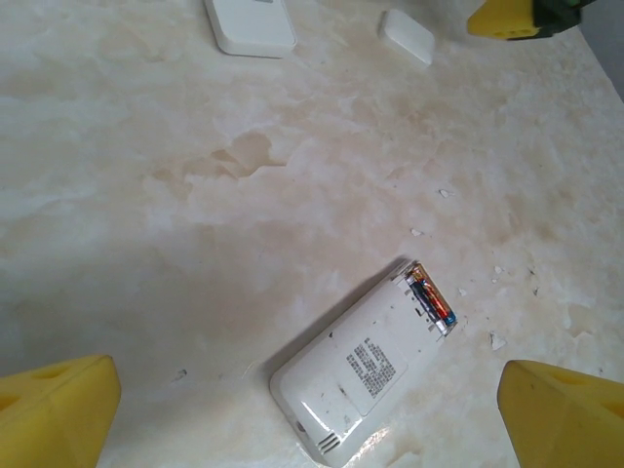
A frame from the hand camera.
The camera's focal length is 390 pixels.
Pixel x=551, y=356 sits 0.29m from the camera.
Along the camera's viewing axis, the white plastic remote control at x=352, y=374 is 0.19m out.
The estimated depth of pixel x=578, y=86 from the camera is 0.48m.
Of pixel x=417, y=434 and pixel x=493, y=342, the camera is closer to pixel x=417, y=434.
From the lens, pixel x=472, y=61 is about 0.39m away.
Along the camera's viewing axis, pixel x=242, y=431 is 0.18m out.
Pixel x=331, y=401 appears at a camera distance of 0.19m.
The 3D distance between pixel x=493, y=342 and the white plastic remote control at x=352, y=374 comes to 0.13m.
